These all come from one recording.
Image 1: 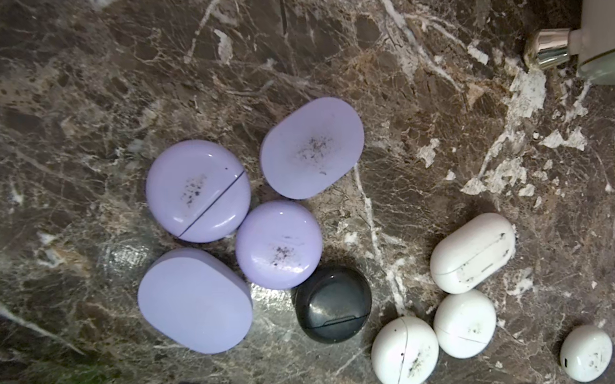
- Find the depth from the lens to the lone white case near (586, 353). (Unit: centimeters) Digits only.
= 24
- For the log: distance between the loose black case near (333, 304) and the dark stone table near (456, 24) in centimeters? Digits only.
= 18
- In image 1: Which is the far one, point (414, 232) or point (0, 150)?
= point (414, 232)
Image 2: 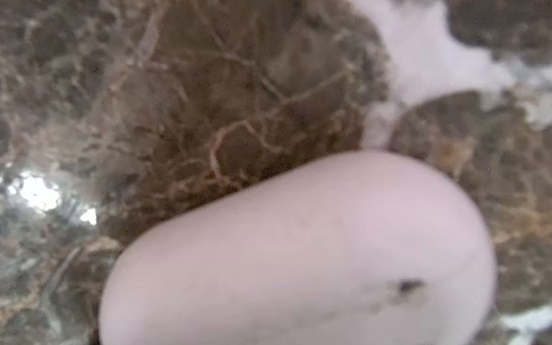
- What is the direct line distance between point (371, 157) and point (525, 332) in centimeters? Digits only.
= 6
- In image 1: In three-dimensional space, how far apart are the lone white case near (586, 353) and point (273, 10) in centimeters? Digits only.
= 35
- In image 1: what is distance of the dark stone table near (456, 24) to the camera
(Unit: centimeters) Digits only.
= 21
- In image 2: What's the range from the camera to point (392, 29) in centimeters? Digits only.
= 7
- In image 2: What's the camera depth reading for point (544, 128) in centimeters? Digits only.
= 8
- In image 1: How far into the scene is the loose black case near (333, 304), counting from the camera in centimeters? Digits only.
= 20
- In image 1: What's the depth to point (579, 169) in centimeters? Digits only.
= 24
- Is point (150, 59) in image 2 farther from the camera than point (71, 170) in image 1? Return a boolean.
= false
